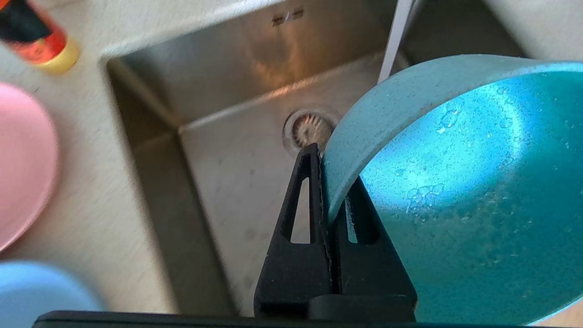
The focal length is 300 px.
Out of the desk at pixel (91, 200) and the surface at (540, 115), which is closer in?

the surface at (540, 115)

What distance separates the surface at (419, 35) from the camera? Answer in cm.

around 54.3 centimeters

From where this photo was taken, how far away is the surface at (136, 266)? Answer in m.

around 0.285 meters

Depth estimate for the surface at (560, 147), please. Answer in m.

around 0.126 meters

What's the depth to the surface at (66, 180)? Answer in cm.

around 30.7 centimeters

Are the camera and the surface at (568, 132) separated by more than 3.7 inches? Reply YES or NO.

YES

